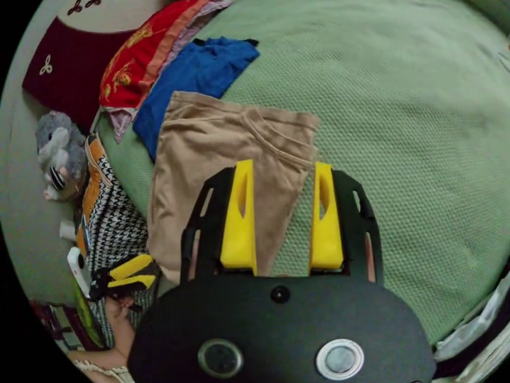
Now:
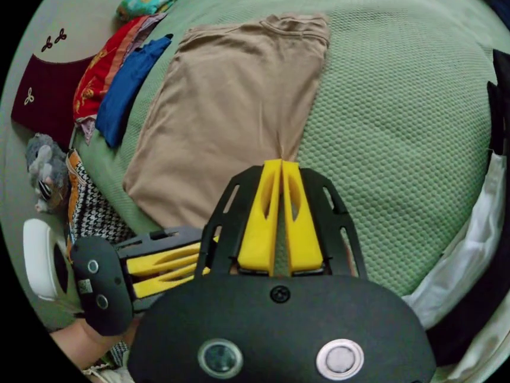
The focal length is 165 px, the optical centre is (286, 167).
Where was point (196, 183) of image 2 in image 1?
hidden
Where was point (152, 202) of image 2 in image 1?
hidden
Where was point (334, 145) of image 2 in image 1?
[439, 258]
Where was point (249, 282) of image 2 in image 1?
on the gripper
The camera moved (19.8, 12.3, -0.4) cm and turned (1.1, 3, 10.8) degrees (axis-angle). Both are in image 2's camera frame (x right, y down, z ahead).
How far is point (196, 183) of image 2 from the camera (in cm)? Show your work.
Match in image 1: hidden, so can't triangulate
Estimated depth ≈ 19.4 cm
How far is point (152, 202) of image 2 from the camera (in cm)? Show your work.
Match in image 1: hidden, so can't triangulate
Estimated depth ≈ 20.0 cm
